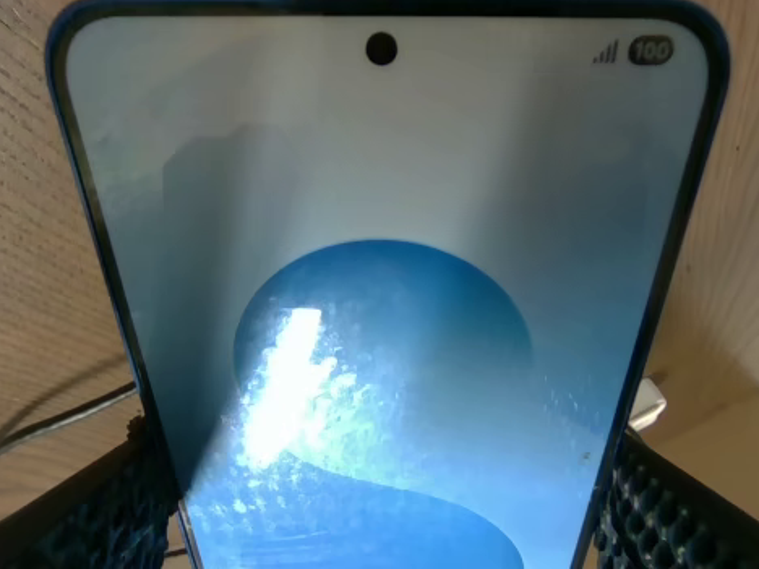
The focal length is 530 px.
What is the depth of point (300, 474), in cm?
8.7
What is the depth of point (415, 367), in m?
0.08
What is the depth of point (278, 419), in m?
0.08
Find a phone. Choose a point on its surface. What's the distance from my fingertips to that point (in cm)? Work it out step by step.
Where the fingertips would meet: pixel (381, 464), depth ~ 9.5 cm
Phone: pixel (388, 172), depth ~ 6.4 cm
Forward = object depth - fingertip depth = 6.4 - 9.5 = -3.1 cm
Right of the fingertips ~ 0.1 cm
Down from the fingertips ~ -4.6 cm
Total distance = sqrt(forward**2 + right**2 + down**2) = sqrt((-3.1)**2 + 0.1**2 + (-4.6)**2) = 5.5 cm
